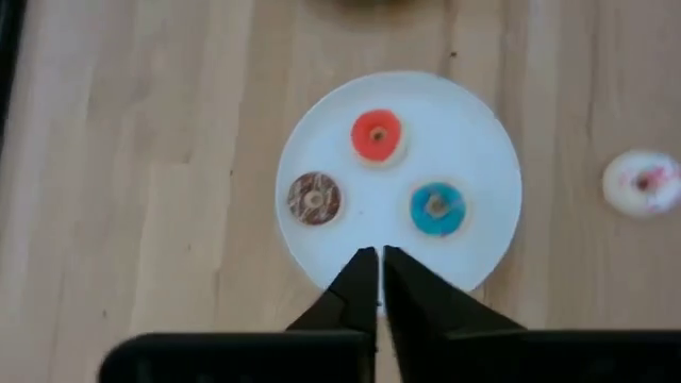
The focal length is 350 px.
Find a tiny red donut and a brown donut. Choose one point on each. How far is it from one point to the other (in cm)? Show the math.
Tiny red donut: at (377, 128), depth ~ 29.1 cm
Brown donut: at (313, 200), depth ~ 29.7 cm
Offset across the image ~ 8.2 cm
Depth offset = 29.7 - 29.1 = 0.6 cm
Straight-line distance = sqrt(offset across the image**2 + depth offset**2) = sqrt(8.2**2 + 0.6**2) = 8.2 cm
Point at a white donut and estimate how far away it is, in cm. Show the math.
Pixel: (642, 176)
Opposite edges: (641, 151), (641, 217)
Span in the image = 217 - 151 = 66 px
True span ~ 4.9 cm
Distance from the camera = focal length * true span / span in the image = 350 * 4.9 / 66 = 26.0 cm
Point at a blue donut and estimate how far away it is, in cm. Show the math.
Pixel: (441, 225)
Opposite edges: (410, 209), (465, 209)
Span in the image = 465 - 410 = 55 px
True span ~ 4.4 cm
Distance from the camera = focal length * true span / span in the image = 350 * 4.4 / 55 = 28.0 cm
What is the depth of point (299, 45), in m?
0.338
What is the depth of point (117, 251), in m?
0.356
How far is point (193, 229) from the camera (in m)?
0.341
